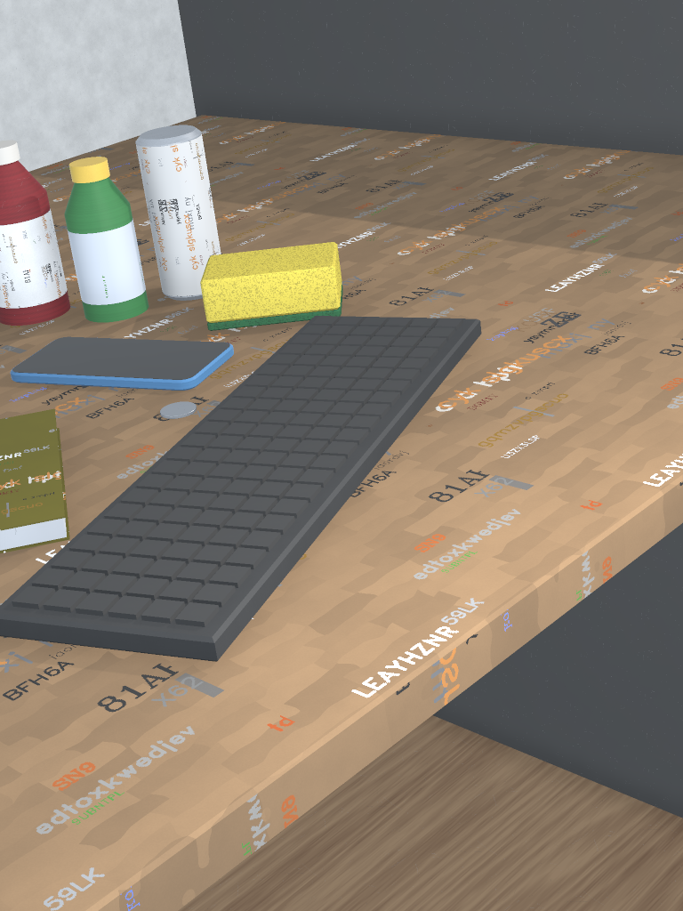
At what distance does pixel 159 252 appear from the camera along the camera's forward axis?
4.043ft

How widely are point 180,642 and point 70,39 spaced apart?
11.407 ft

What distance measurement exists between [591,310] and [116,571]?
0.47 metres

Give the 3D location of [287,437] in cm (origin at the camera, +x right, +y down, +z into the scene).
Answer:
(-3.3, -1.1, 92.3)

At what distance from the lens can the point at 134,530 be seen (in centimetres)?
83.2

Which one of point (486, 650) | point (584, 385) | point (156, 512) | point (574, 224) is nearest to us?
point (486, 650)

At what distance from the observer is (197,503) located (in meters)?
0.85

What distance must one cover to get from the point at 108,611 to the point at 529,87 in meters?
0.98

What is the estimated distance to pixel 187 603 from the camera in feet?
2.48

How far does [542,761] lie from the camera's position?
1952mm

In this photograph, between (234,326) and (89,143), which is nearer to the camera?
(234,326)

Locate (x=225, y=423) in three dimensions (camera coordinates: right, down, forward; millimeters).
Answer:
(-73, -20, 954)

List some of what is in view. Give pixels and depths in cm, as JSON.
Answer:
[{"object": "phone", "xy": [124, 363], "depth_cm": 110.2}, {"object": "coin", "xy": [178, 410], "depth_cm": 102.3}]

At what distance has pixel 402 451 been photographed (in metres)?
0.92

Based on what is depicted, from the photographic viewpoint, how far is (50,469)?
0.93 m

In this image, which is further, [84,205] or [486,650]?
[84,205]

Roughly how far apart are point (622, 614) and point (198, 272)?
2.504 ft

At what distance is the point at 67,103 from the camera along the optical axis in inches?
156.56
